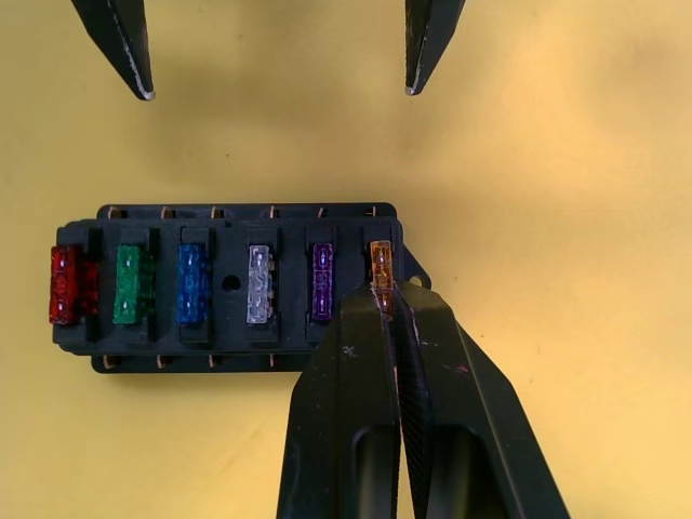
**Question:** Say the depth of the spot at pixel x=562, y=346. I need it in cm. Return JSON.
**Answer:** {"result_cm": 13.0}

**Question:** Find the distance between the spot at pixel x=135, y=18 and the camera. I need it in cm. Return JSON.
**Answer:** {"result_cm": 10.3}

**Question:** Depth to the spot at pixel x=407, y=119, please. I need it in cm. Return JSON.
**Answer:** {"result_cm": 13.6}

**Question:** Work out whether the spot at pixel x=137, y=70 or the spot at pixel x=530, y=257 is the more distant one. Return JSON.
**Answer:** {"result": "spot at pixel x=530, y=257"}

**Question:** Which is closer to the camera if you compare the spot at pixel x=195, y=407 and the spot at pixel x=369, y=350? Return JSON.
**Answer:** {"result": "spot at pixel x=369, y=350"}

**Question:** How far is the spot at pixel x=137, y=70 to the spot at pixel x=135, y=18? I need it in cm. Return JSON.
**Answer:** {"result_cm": 1.2}

